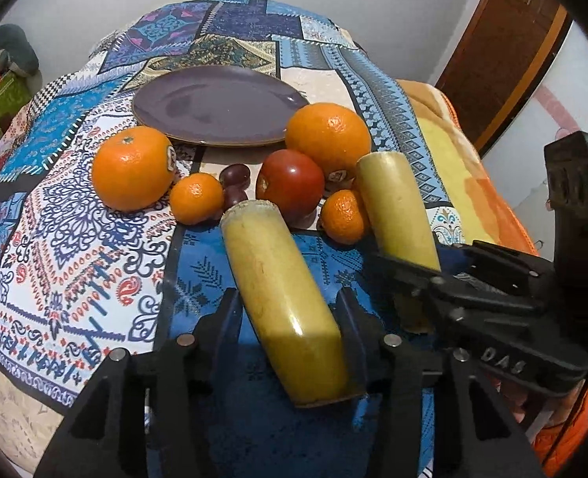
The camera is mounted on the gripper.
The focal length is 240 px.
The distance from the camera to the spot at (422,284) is 10.7 centimetres.
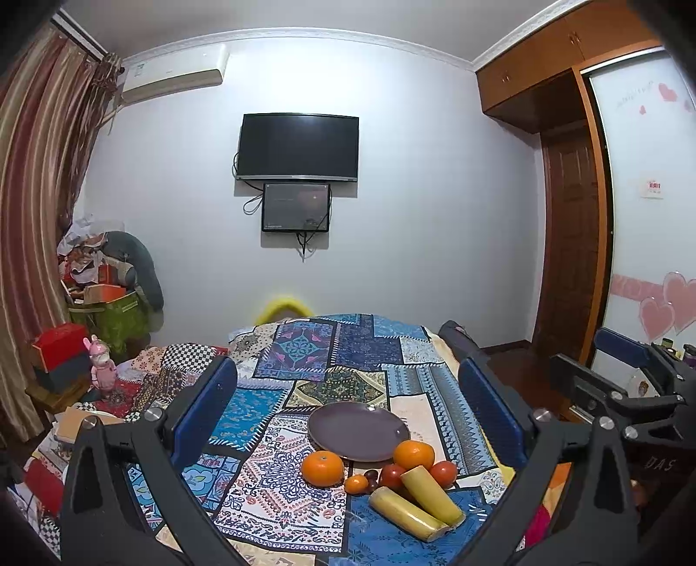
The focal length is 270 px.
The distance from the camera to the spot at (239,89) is 133.6 centimetres.
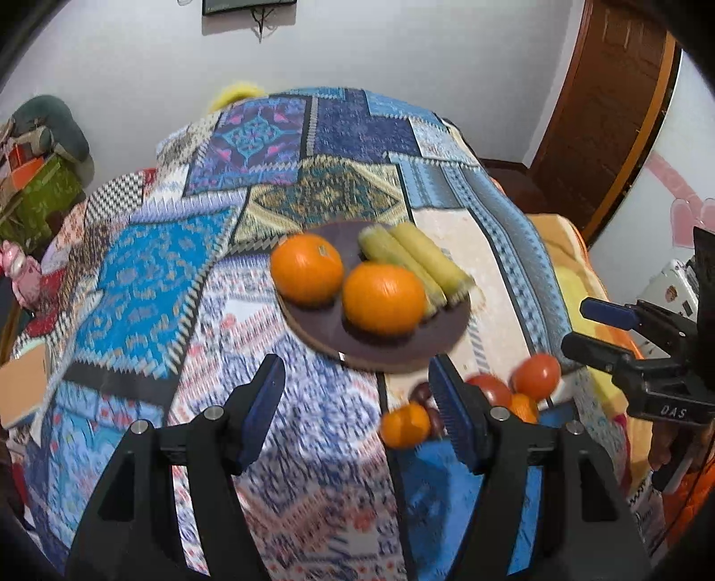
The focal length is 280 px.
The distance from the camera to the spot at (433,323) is 25.6 centimetres.
